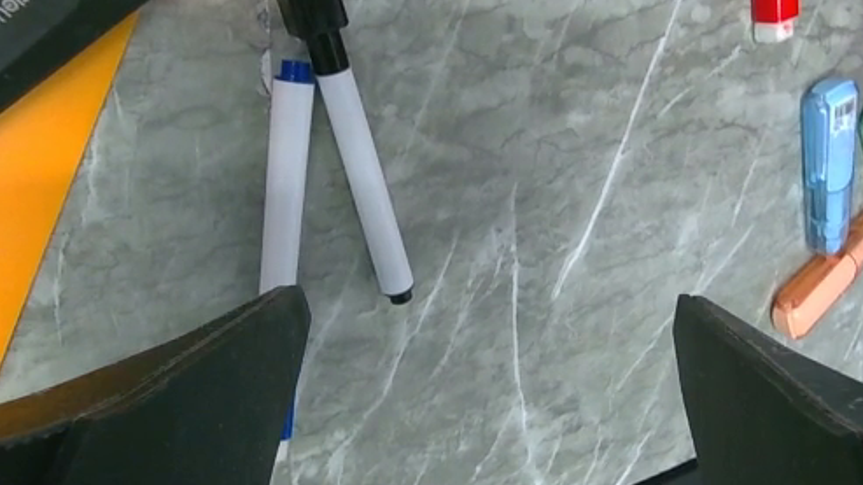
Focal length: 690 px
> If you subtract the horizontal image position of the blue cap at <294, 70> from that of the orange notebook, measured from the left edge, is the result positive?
No.
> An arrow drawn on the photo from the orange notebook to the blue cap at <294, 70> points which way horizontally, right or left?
Right.
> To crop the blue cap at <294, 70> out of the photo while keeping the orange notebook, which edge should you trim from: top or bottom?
Top.
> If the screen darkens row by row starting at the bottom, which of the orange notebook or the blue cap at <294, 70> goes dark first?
The orange notebook.
